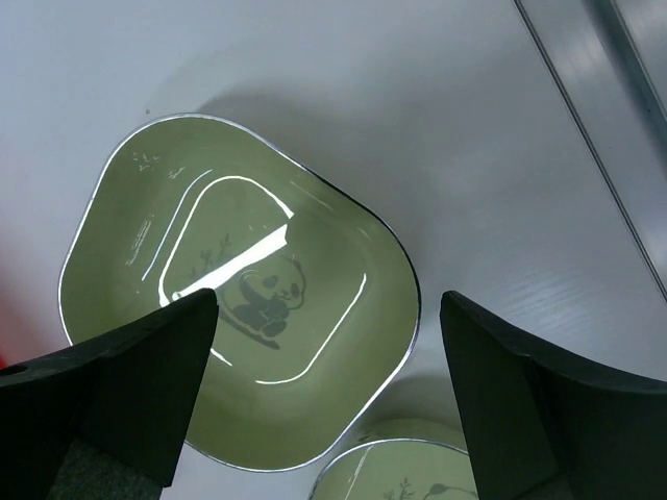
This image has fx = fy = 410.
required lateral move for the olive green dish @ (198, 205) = Left.
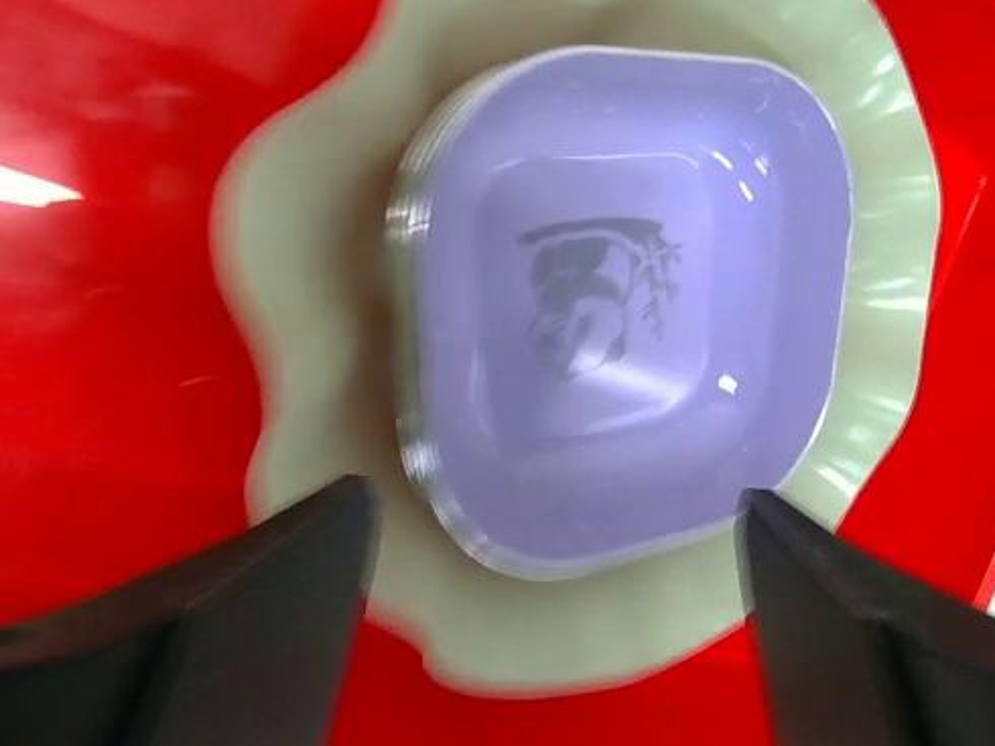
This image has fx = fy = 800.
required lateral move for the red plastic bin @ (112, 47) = Left.
